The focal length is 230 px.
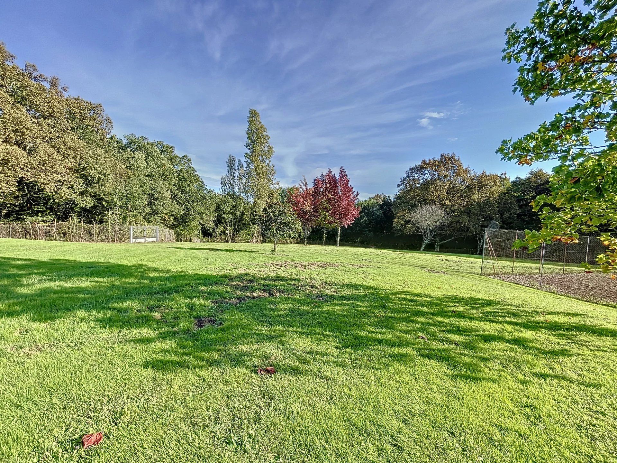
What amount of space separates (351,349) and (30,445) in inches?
99.9

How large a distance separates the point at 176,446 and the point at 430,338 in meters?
2.90

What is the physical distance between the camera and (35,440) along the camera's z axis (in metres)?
1.47

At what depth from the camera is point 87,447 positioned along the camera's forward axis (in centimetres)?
144

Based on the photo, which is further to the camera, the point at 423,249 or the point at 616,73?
the point at 423,249

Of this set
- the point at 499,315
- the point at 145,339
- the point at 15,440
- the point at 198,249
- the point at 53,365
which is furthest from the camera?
the point at 198,249

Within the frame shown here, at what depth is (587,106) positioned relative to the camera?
267 cm

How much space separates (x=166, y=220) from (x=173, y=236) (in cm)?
225

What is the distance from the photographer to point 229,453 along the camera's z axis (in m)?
1.43

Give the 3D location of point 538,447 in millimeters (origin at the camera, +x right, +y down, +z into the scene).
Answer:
(1541, 1444, 1554)

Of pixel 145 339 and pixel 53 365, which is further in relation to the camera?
pixel 145 339

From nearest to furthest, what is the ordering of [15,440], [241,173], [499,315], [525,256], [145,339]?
[15,440], [145,339], [499,315], [525,256], [241,173]

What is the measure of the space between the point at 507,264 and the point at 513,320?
11.6 meters

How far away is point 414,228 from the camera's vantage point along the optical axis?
25356 millimetres

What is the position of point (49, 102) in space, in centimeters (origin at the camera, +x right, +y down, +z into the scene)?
(-1673, -832, 1505)

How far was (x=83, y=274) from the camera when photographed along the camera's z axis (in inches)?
192

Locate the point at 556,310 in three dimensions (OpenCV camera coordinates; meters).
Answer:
(5.00, 1.58, 4.68)

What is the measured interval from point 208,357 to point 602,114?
16.5 ft

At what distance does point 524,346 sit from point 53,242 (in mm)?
17793

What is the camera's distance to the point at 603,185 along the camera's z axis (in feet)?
6.69

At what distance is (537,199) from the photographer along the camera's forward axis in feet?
9.49

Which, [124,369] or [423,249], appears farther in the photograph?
[423,249]

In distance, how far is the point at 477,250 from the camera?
24.8m
